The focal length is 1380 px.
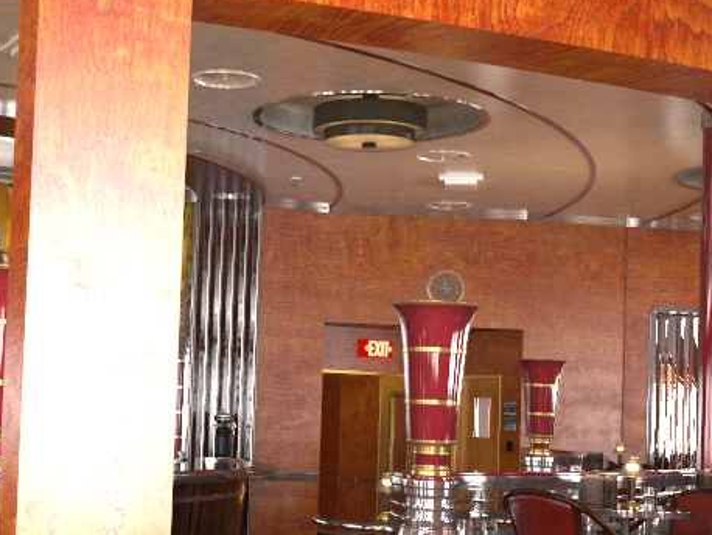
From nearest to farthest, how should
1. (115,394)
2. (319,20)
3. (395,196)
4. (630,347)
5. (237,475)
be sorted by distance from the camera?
1. (115,394)
2. (319,20)
3. (237,475)
4. (395,196)
5. (630,347)

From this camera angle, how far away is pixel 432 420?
6028 mm

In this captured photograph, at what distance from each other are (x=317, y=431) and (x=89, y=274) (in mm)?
10995

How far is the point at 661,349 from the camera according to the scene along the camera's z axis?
1469cm

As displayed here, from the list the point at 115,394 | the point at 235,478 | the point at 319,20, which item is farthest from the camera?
the point at 235,478

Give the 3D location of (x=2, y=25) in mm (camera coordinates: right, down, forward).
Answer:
(-1961, -1346, 7585)

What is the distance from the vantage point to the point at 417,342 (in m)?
6.06

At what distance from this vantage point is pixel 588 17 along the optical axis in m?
3.56

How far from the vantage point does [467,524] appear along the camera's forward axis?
6.67 meters

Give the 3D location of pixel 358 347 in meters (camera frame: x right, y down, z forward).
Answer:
(0.02, 0.85, 14.65)

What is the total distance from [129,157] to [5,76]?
612cm

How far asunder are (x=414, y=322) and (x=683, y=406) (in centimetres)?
926

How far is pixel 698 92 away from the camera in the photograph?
4011 millimetres

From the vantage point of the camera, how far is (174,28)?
3.04 meters

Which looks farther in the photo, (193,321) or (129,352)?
(193,321)

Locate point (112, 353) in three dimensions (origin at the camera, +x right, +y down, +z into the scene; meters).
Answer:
(-0.52, 0.18, 2.92)

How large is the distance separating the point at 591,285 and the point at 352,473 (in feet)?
13.7

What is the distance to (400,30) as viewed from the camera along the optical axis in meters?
3.41

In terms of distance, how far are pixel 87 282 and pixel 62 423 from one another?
0.31 metres

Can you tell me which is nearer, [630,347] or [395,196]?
[395,196]

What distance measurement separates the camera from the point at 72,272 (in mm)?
2901

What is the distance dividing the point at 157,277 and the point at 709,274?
7157 millimetres

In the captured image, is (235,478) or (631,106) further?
(235,478)
